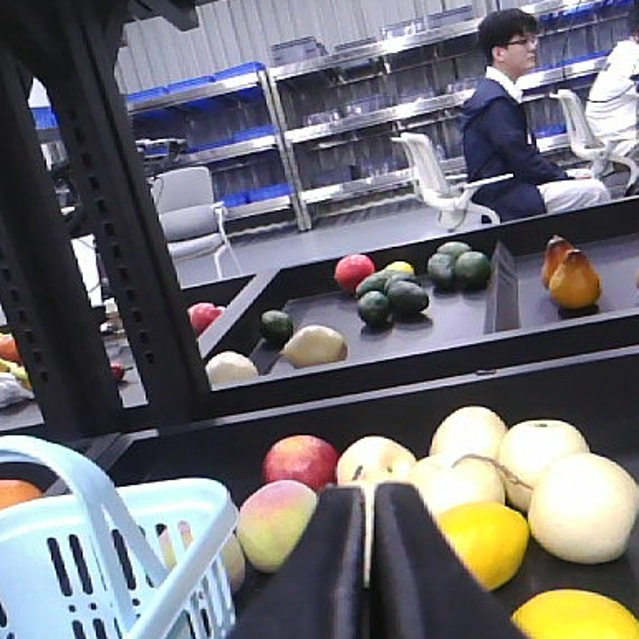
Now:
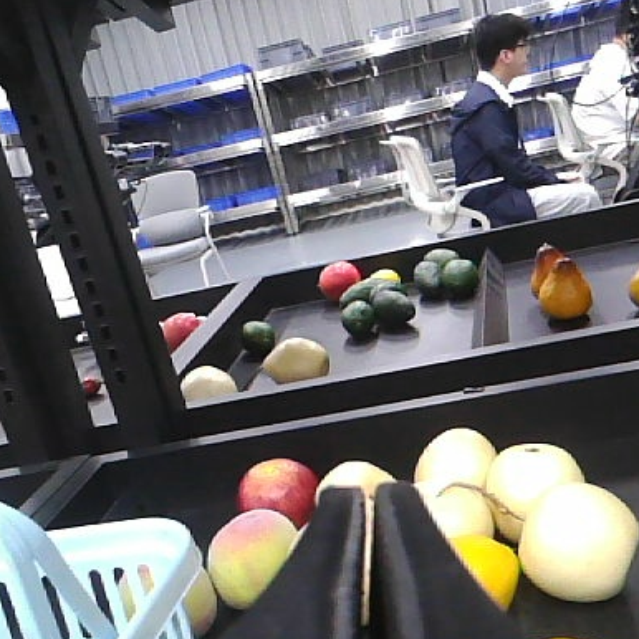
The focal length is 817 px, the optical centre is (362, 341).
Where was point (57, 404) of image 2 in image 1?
[89, 386]
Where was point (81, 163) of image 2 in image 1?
[116, 155]
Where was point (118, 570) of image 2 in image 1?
[160, 526]
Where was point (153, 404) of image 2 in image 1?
[180, 385]
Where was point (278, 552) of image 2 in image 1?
[303, 518]
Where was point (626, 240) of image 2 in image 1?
[635, 233]
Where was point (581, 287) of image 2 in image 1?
[591, 277]
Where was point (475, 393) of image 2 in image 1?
[488, 374]
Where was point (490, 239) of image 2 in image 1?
[502, 232]
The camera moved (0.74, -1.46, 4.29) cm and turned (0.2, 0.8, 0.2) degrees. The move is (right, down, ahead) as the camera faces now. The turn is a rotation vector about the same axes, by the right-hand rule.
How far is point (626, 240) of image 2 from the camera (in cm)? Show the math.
Same point in image 1: (635, 233)
Lens distortion: small
Without the rotation = (635, 233) rotated by (-0.2, -0.8, -0.2) degrees = (622, 235)
Disparity in y = 235 - 240 = -5 px, too small to triangulate
Estimated depth ≈ 153.2 cm
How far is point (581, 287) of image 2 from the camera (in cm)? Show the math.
Same point in image 1: (591, 277)
Lens distortion: small
Without the rotation = (591, 277) rotated by (-0.2, -0.8, -0.2) degrees = (578, 279)
Disparity in y = 279 - 287 = -8 px, too small to triangulate
Estimated depth ≈ 114.6 cm
